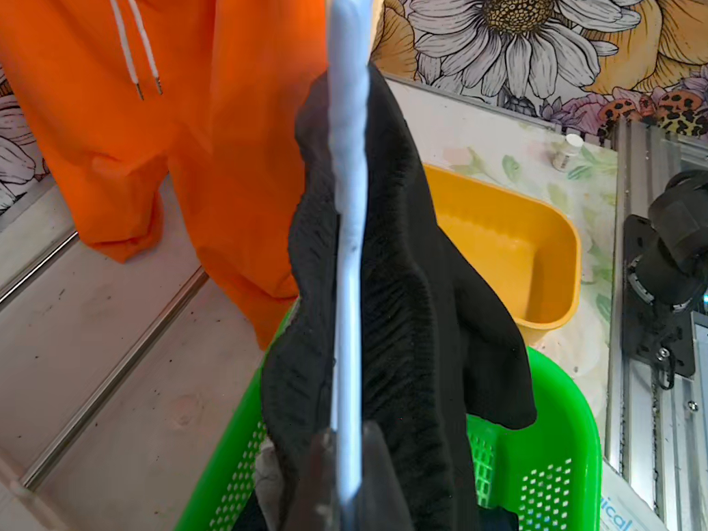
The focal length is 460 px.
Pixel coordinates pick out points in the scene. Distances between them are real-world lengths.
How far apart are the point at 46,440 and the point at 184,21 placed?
375mm

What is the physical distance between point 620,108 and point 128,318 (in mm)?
772

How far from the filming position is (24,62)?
410 mm

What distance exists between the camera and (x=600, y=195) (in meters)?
0.648

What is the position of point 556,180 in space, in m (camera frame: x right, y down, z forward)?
(0.293, -0.118, 0.658)

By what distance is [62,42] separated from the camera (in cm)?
40.8

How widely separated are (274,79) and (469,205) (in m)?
0.337

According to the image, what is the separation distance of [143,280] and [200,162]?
0.160 meters

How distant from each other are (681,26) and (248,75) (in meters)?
0.633

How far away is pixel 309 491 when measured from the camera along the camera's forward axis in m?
0.081

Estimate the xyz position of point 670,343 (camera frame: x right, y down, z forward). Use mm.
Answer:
(345, 76, 519)

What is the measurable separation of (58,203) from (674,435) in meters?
0.741

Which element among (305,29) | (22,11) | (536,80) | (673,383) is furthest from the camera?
(536,80)

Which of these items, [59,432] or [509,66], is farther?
[509,66]

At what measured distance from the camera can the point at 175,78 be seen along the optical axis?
406 mm

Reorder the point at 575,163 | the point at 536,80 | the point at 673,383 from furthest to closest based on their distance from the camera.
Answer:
the point at 536,80 → the point at 575,163 → the point at 673,383

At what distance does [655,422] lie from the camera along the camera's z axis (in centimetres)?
49.1

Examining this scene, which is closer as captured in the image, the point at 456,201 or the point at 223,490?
the point at 223,490

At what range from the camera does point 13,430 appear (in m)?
0.446

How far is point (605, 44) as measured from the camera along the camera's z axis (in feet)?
2.181

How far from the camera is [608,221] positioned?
0.622m

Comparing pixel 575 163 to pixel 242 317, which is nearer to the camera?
pixel 242 317

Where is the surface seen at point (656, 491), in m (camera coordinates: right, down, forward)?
(0.280, 0.191, 0.460)
